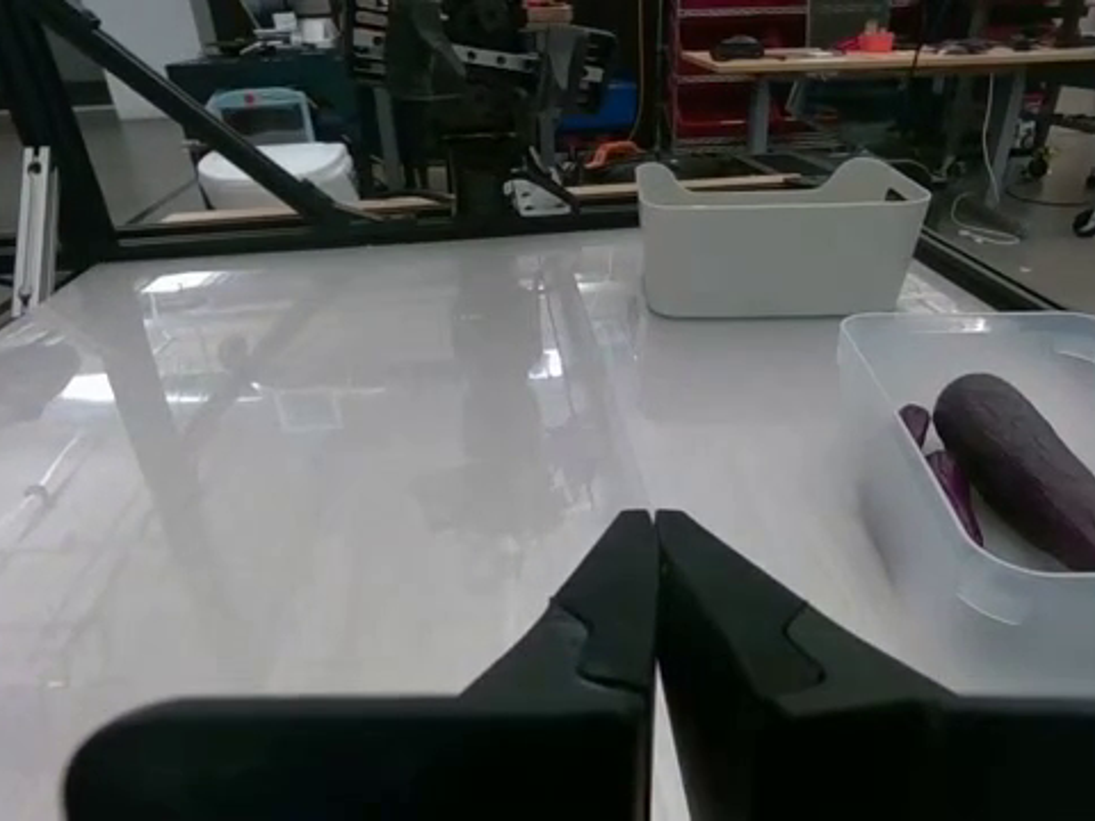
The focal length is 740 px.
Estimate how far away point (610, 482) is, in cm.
36.1
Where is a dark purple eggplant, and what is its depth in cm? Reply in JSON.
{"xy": [1029, 477], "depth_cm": 29.7}
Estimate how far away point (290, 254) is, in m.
0.685
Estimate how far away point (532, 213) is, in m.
0.716
